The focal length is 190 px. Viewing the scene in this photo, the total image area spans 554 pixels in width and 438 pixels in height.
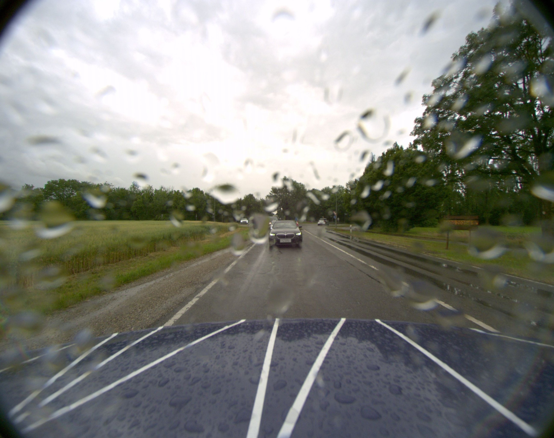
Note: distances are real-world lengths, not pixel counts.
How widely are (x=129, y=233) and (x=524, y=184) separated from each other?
2475 cm

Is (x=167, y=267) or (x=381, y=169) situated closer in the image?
(x=167, y=267)

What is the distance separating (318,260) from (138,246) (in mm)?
8426

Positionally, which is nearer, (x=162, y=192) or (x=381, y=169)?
(x=381, y=169)

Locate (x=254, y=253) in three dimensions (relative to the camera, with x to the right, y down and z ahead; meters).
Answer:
(-1.13, 1.60, 9.49)

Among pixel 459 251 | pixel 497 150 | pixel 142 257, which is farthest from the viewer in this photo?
pixel 497 150

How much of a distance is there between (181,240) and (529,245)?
843 inches

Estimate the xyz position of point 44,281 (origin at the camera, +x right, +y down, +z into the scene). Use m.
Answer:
(-6.92, 1.77, 5.77)

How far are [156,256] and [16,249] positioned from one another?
431 centimetres

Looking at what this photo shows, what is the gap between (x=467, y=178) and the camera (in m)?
14.5

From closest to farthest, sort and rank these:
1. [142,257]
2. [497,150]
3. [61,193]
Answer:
[142,257], [497,150], [61,193]

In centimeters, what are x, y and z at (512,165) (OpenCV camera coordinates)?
(1649, -392, 1371)

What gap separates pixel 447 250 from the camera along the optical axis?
10.5 meters

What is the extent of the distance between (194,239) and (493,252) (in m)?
18.0

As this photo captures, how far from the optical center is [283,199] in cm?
4794

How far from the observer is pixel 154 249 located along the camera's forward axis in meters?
10.5

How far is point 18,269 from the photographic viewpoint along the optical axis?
510 centimetres

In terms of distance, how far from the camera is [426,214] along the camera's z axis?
73.9 ft

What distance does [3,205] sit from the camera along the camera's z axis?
74145 mm

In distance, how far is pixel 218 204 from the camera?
213 feet

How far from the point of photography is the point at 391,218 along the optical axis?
24.7m

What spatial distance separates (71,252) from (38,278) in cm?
114

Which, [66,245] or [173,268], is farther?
[66,245]
